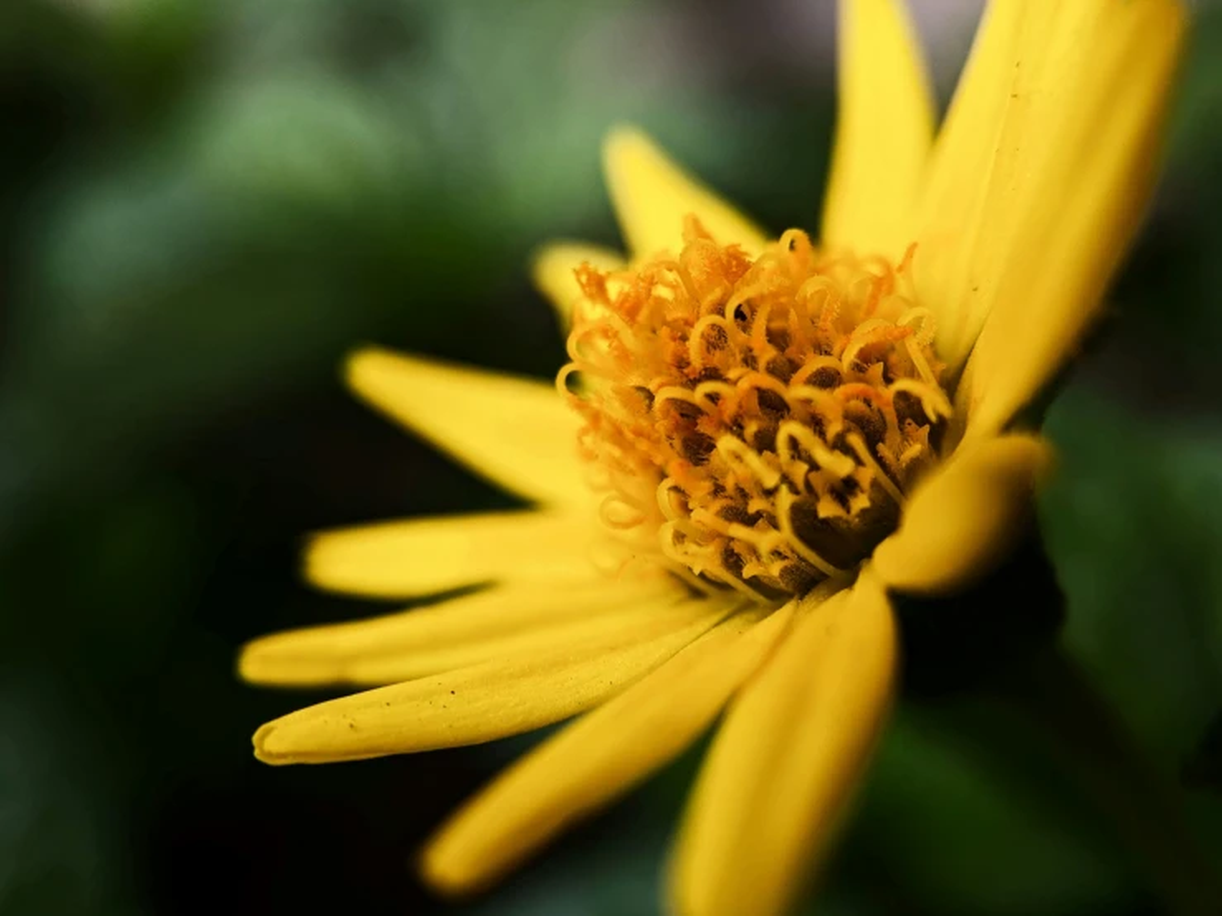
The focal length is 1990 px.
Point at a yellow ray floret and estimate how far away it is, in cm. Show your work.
Location: (486, 695)
Opposite edges: (262, 758), (725, 612)
Size in the image = √((725 − 262)² + (758 − 612)²) = 485 px
Real size ≈ 1.6 cm
Distance from the camera = focal length × real size / size in the image = 1990 × 1.6 / 485 = 6.6 cm
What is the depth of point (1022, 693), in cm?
7.2
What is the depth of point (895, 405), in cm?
7.2
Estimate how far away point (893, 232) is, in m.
0.081
